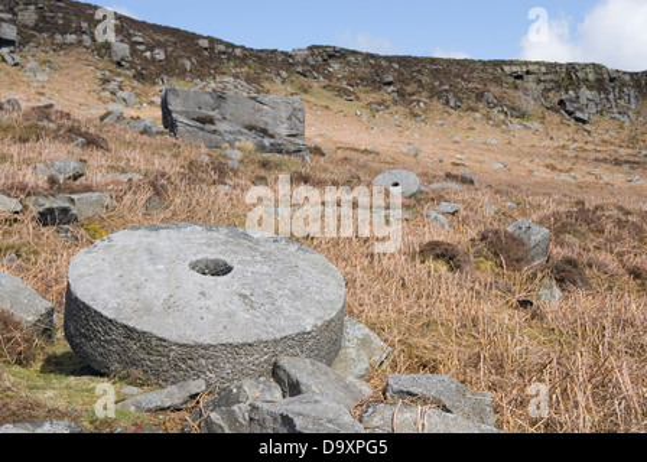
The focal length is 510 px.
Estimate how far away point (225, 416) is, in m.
3.143
